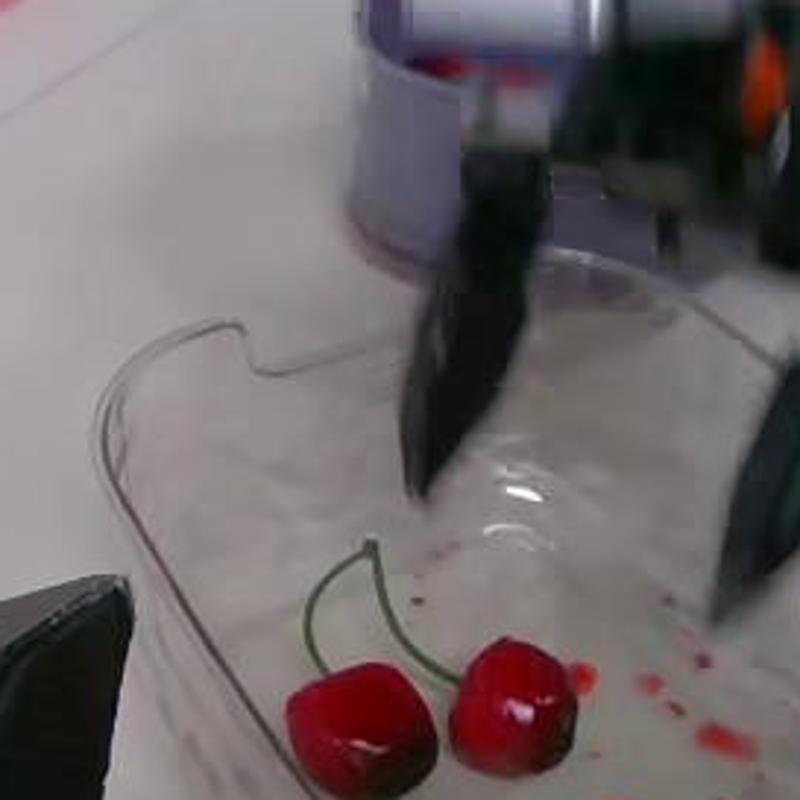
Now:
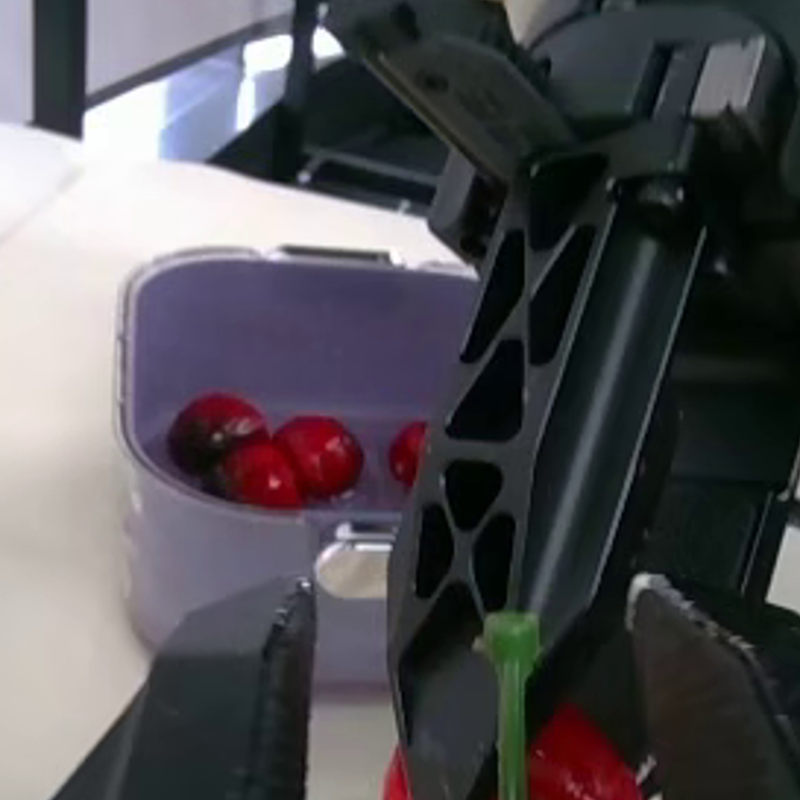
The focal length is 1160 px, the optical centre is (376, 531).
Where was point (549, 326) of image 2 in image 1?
moved
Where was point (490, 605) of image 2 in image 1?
on the gripper
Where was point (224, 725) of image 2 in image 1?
on the gripper
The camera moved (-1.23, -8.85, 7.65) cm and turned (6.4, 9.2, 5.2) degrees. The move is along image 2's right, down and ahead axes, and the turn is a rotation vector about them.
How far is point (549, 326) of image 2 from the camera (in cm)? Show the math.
In image 1: it moved, so can't triangulate
Depth ≈ 11.8 cm
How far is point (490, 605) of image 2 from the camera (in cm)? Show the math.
In image 1: it moves with the camera, so can't triangulate
Depth ≈ 11.1 cm
